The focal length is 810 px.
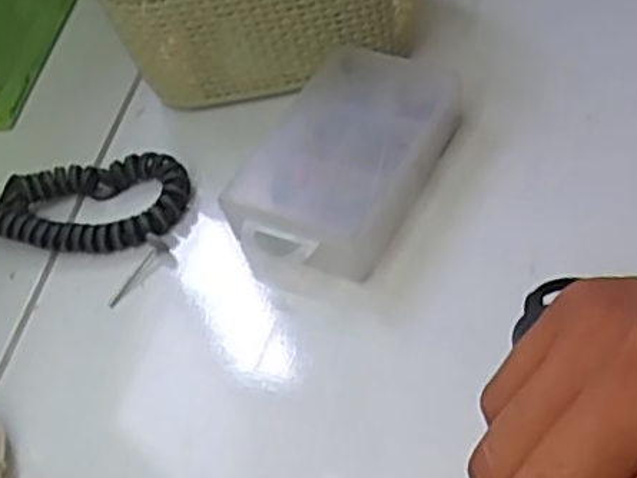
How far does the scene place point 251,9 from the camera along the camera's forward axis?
1.332 feet

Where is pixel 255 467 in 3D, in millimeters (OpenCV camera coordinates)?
(-25, 92, 323)

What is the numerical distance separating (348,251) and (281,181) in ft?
0.162

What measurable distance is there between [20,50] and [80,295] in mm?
171

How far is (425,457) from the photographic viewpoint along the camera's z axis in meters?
0.305

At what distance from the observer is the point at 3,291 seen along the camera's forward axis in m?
0.409

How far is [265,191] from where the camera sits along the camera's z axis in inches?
14.90

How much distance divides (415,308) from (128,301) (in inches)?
5.34

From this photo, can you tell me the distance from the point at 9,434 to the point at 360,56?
242mm

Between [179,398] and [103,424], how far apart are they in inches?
1.34

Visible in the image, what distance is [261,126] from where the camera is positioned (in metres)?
0.480

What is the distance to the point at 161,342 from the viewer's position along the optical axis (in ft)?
1.208

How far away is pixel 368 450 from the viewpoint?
311mm

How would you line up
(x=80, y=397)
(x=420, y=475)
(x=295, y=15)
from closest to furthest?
(x=420, y=475) → (x=80, y=397) → (x=295, y=15)

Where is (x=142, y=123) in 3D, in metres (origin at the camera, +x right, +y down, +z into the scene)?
(-0.100, -0.066, 0.484)

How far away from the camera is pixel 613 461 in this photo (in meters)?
0.167

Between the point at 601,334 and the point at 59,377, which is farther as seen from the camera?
the point at 59,377

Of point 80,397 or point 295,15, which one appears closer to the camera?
point 80,397

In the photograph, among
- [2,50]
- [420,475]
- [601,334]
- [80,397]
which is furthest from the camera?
[2,50]

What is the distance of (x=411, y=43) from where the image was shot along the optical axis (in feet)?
1.439

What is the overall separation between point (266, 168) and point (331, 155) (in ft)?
0.101

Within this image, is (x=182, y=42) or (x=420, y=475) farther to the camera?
(x=182, y=42)

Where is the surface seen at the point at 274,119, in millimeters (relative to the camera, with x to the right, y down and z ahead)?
(-24, -68, 475)
